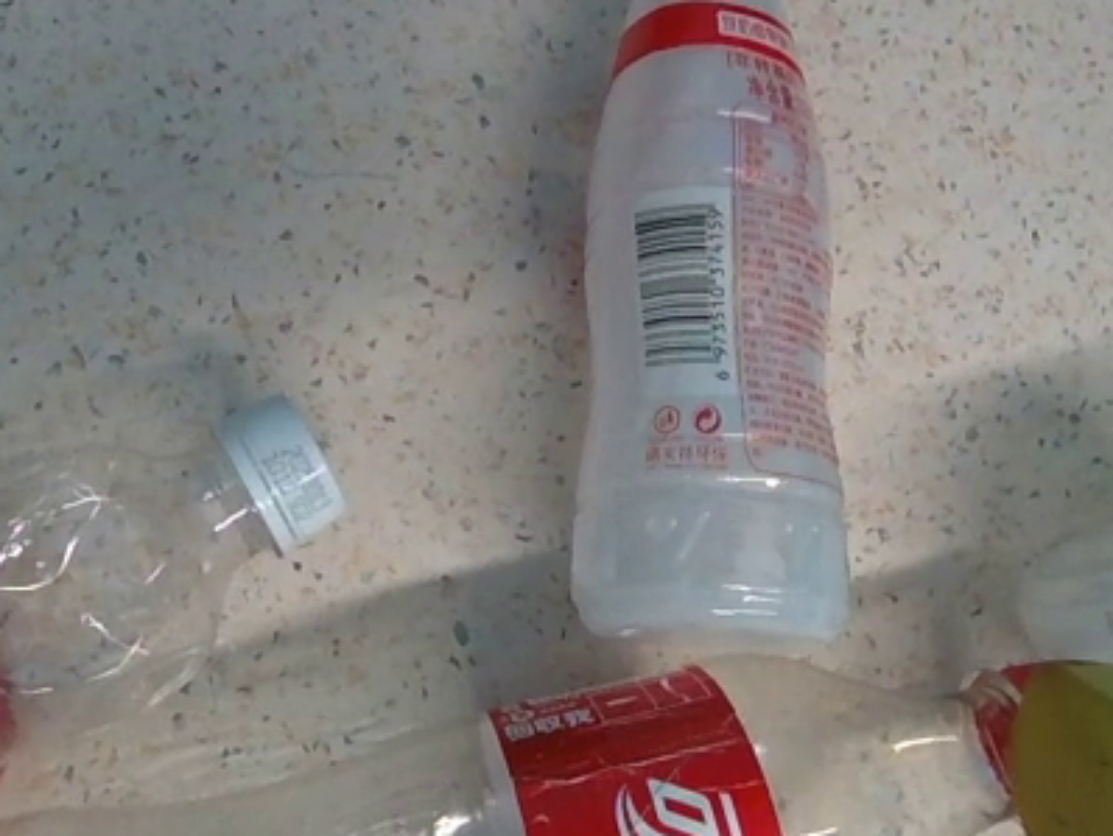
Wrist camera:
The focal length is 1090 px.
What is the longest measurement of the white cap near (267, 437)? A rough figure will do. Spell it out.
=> Three centimetres
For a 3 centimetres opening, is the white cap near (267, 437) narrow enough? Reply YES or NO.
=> YES
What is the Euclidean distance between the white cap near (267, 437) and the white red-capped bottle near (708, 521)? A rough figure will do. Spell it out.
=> Nine centimetres
